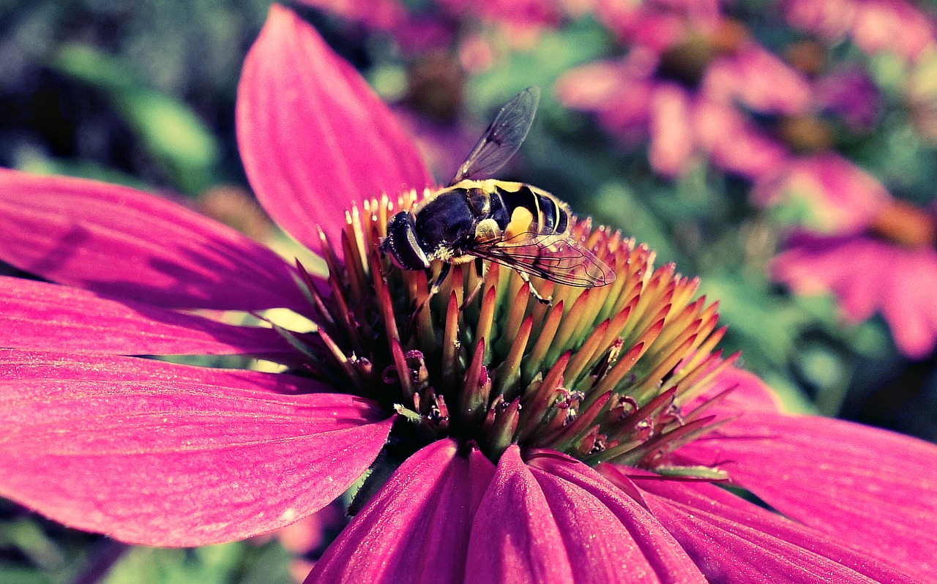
What would a ruler say the spiky flower cone located at column 524, row 349 is, lengthwise?
1: 2.8 cm
2: 5.6 cm
Answer: 1
how far away is the insect located at column 495, row 216 from the camera in this shot
1: 72.8 cm
2: 20.1 cm
3: 38.3 cm
4: 10.6 cm
Answer: 4
dist the insect located at column 495, row 216 to the spiky flower cone located at column 524, row 349?
Answer: 1.2 cm
